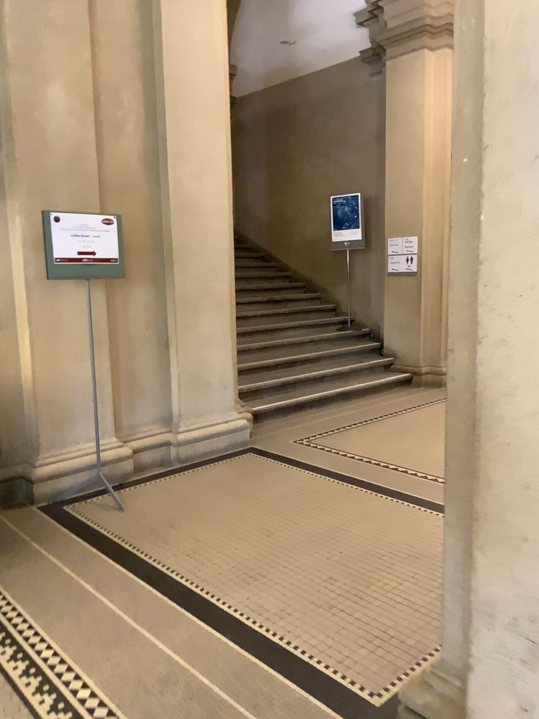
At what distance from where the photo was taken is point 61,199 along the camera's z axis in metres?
3.87

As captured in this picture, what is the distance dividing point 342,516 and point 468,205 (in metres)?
2.41

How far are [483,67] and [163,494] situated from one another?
3.24m

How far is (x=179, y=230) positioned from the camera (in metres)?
4.49

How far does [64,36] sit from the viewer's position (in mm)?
3771

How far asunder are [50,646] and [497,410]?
6.48 ft

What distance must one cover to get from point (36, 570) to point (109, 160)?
267cm

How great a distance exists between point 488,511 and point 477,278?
544 millimetres

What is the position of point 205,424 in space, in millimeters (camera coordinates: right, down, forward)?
(-522, 530, 4777)

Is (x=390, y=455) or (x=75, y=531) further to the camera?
(x=390, y=455)

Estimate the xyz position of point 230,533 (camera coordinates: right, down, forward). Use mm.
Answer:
(-223, 972, 3318)

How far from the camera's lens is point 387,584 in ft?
8.95

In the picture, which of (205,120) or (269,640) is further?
(205,120)

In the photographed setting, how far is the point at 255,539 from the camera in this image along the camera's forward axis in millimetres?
3246

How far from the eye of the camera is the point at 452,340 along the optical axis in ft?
5.40

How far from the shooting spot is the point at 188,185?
449cm

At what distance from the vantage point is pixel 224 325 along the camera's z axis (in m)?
4.86

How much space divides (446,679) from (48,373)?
3.05 metres

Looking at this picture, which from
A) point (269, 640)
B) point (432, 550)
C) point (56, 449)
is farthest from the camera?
point (56, 449)

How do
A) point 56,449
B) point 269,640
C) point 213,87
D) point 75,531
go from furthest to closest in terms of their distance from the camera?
point 213,87
point 56,449
point 75,531
point 269,640

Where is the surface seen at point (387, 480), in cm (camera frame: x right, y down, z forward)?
(80, 84, 411)

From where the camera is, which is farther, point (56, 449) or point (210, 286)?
point (210, 286)

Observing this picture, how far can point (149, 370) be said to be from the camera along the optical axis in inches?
178
